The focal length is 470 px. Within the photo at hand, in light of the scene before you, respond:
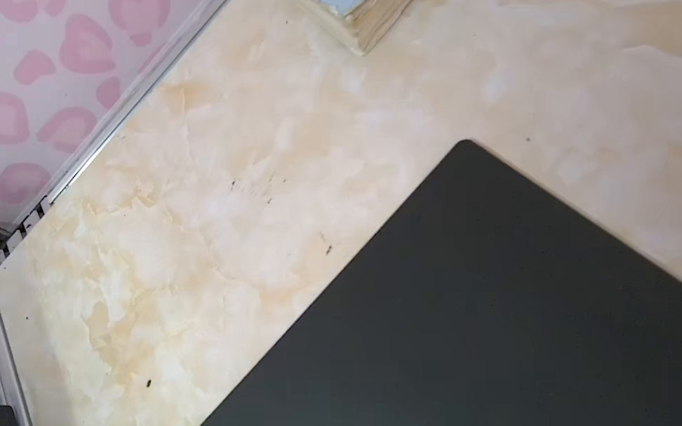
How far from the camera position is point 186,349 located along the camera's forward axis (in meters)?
0.317

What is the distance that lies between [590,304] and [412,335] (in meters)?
0.084

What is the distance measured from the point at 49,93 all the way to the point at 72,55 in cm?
4.4

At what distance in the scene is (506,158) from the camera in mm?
297

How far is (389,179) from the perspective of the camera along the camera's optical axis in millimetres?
314

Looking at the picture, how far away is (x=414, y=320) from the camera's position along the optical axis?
0.279 metres

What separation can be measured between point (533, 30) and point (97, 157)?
35.0 centimetres

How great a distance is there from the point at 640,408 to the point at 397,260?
0.127m

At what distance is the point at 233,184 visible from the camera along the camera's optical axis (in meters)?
0.351

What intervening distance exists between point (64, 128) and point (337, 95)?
317 mm

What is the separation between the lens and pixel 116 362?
13.06 inches

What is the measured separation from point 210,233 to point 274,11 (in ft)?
0.580

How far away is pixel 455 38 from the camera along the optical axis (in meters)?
0.333

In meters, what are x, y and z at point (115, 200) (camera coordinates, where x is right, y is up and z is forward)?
(-0.198, 0.011, 0.386)

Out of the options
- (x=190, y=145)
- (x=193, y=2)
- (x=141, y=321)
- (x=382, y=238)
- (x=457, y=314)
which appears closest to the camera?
(x=457, y=314)

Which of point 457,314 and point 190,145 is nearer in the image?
point 457,314

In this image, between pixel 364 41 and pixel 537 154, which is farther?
pixel 364 41

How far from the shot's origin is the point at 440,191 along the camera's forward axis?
0.300 metres

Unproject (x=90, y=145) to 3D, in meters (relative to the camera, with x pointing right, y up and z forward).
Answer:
(-0.269, 0.069, 0.473)

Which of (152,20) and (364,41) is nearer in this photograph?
(364,41)

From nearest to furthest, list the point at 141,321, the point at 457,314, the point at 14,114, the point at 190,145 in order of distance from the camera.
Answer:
1. the point at 457,314
2. the point at 141,321
3. the point at 190,145
4. the point at 14,114

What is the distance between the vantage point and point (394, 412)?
26.4cm

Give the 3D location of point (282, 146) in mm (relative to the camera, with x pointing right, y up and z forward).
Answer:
(-45, 44, 348)
